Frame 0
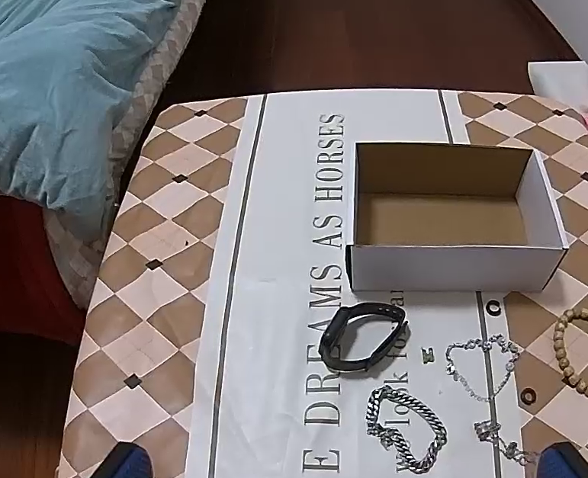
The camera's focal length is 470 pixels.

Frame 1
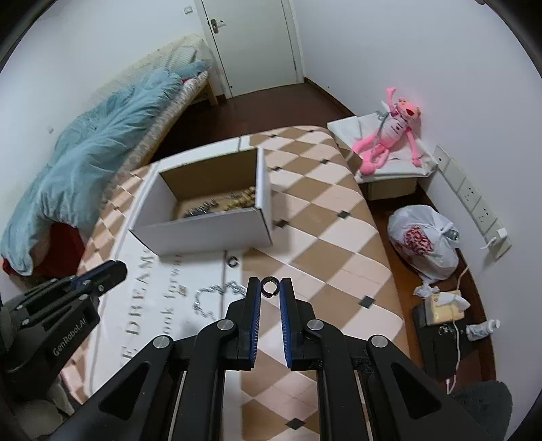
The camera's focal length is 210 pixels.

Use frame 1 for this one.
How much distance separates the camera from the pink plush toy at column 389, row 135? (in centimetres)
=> 67 cm
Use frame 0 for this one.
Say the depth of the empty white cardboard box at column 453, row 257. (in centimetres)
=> 36 cm
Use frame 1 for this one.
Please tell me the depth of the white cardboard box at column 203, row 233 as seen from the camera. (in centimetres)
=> 24 cm
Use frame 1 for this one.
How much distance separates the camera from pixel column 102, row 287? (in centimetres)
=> 12 cm
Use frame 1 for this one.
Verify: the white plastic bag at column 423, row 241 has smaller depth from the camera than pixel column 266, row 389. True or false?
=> false
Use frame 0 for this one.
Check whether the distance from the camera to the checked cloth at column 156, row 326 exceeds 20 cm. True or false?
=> true
